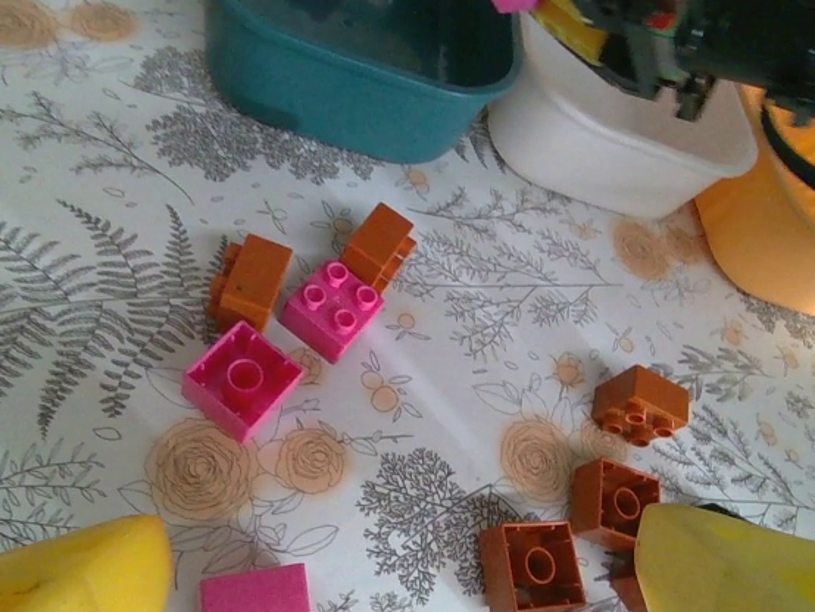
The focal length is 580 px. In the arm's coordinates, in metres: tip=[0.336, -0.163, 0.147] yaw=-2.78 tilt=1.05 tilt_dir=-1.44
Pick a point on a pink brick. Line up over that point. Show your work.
Pink brick: at (258, 606)
Going straight down, the gripper lands at: (285, 603)
Gap right in the image: about -0.008 m
Gap up in the image: about -0.001 m
Image right, in the arm's axes = (cos(yaw), sin(yaw)) = (cos(-2.78), sin(-2.78)) = (-0.935, -0.354)
Image up, in the arm's axes = (-sin(yaw), cos(yaw)) = (0.354, -0.935)
Move = gap right * image right + gap up * image up = -0.008 * (-0.935, -0.354) + (-0.001) * (0.354, -0.935) = (0.007, 0.004) m
Target = tip + move = (0.336, -0.163) + (0.007, 0.004) = (0.343, -0.159) m
Length of the move = sqrt(0.007^2 + 0.004^2) = 0.008 m
Already lined up (within 0.02 m)? 0.008 < 0.02, so yes
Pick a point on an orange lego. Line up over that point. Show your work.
Orange lego: at (640, 405)
Going straight down, the gripper lands at: (285, 603)
Gap right in the image: about 0.158 m
Gap up in the image: about 0.087 m
Image right, in the arm's axes = (cos(yaw), sin(yaw)) = (cos(-2.78), sin(-2.78)) = (-0.935, -0.354)
Image up, in the arm's axes = (-sin(yaw), cos(yaw)) = (0.354, -0.935)
Move = gap right * image right + gap up * image up = 0.158 * (-0.935, -0.354) + 0.087 * (0.354, -0.935) = (-0.117, -0.137) m
Target = tip + move = (0.336, -0.163) + (-0.117, -0.137) = (0.219, -0.300) m
Length of the move = sqrt((-0.117)^2 + (-0.137)^2) = 0.180 m
Already lined up (within 0.02 m)? 0.180 >= 0.02, so no
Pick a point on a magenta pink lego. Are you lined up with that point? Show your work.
Magenta pink lego: at (330, 312)
Going straight down, the gripper lands at: (285, 603)
Gap right in the image: about 0.011 m
Gap up in the image: about 0.111 m
Image right, in the arm's axes = (cos(yaw), sin(yaw)) = (cos(-2.78), sin(-2.78)) = (-0.935, -0.354)
Image up, in the arm's axes = (-sin(yaw), cos(yaw)) = (0.354, -0.935)
Move = gap right * image right + gap up * image up = 0.011 * (-0.935, -0.354) + 0.111 * (0.354, -0.935) = (0.029, -0.108) m
Target = tip + move = (0.336, -0.163) + (0.029, -0.108) = (0.365, -0.271) m
Length of the move = sqrt(0.029^2 + (-0.108)^2) = 0.112 m
Lined up (within 0.02 m)? 0.112 >= 0.02, so no
